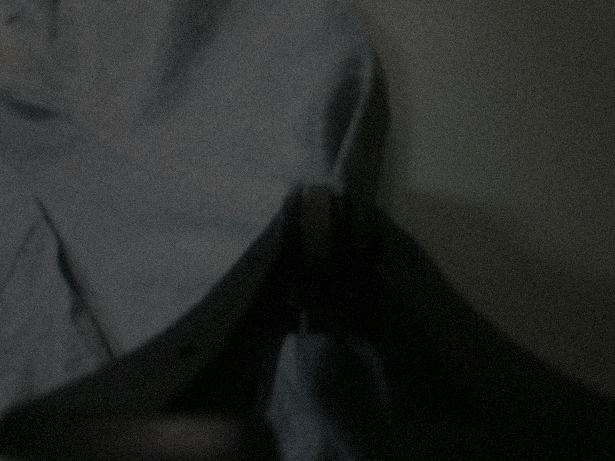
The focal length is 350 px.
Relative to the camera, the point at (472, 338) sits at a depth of 5.9 cm.
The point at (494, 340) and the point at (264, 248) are 5.6 cm apart.
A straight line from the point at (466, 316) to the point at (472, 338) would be 0.6 cm long.
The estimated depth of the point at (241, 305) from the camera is 7.1 cm.
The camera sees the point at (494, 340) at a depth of 5.8 cm.
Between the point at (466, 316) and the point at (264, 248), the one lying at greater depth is the point at (264, 248).
